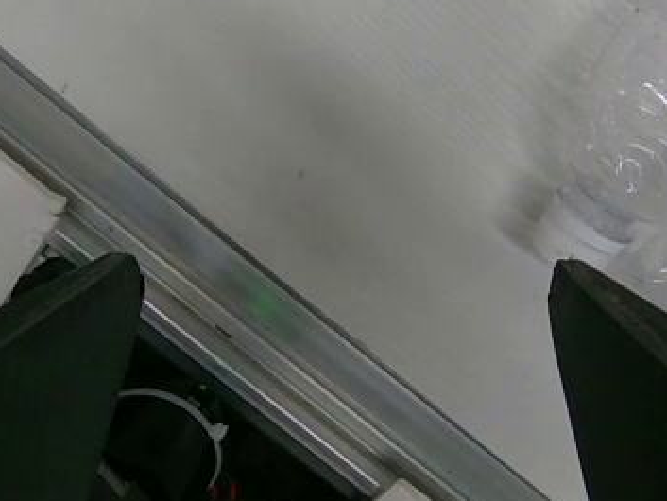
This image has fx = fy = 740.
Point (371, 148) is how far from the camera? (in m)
0.311
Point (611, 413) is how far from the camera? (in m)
0.113
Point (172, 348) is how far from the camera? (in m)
0.373
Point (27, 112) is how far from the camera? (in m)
0.344
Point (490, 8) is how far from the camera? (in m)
0.278
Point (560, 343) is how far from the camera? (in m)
0.142
